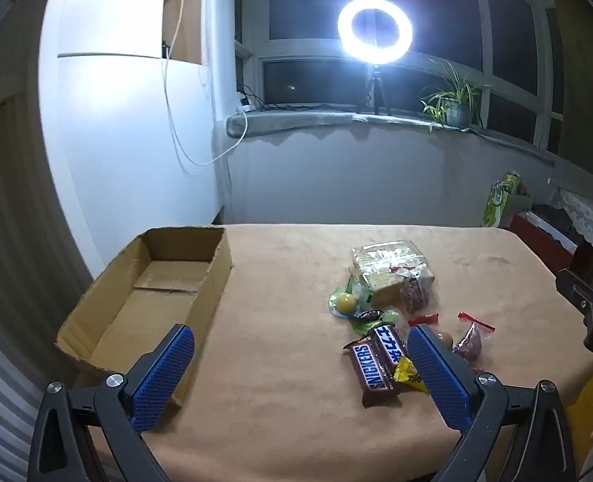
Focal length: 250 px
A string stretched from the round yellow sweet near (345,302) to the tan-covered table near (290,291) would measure 8.2 cm.
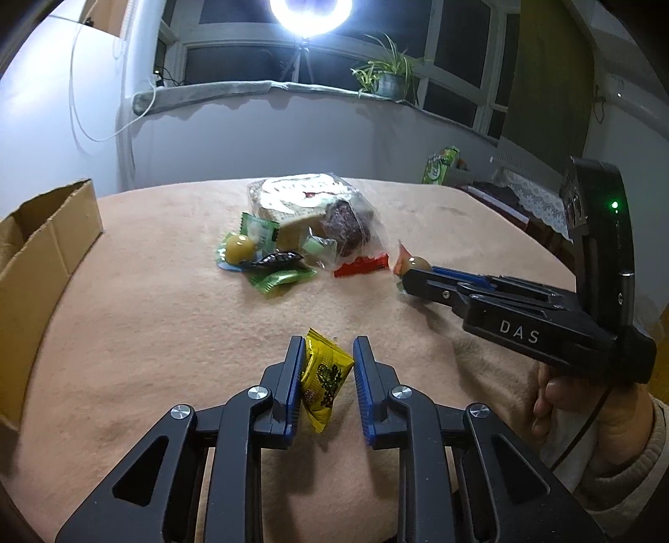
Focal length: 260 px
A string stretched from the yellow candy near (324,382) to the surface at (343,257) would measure 12.1 cm.
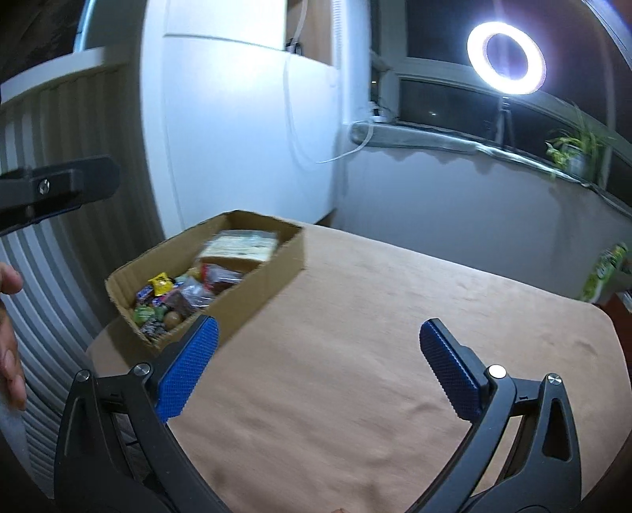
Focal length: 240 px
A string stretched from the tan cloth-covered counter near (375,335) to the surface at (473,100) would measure 151.6 cm.
